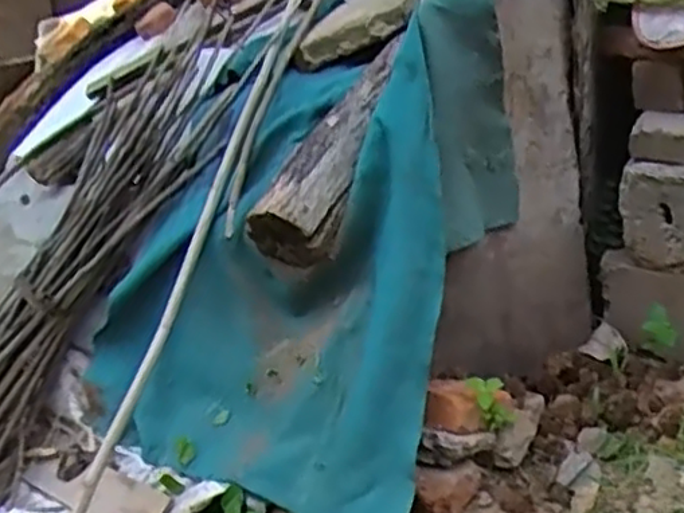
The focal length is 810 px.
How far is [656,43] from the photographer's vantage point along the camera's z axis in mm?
1298

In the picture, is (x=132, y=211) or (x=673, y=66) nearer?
(x=673, y=66)

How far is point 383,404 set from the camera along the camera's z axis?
4.053 feet

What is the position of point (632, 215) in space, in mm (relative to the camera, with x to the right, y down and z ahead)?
(524, -74, 1432)

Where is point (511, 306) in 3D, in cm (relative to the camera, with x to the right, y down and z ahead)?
(30.9, 9.2, 145.9)

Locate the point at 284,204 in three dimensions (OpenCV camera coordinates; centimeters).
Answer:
(-9.0, -8.1, 126.9)

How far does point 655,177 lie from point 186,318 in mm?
849

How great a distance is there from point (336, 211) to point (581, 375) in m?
0.54

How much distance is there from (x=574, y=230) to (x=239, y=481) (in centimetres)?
75.5

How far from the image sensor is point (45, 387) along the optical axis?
1492 millimetres

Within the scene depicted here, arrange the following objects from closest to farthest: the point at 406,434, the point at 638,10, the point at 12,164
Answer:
the point at 406,434
the point at 638,10
the point at 12,164

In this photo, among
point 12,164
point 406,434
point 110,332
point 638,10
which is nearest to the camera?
point 406,434

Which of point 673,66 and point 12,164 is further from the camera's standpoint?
point 12,164

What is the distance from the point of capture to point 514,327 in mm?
1471

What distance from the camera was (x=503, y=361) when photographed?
148.1cm

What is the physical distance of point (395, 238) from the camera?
4.223ft

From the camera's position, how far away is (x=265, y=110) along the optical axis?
1.57m

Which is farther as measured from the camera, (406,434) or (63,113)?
(63,113)

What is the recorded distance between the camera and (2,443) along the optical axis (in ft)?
4.78

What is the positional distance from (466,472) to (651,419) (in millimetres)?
334

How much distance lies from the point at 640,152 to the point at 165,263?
863 mm

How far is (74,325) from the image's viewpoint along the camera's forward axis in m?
1.52

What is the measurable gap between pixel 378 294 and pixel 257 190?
30.8cm
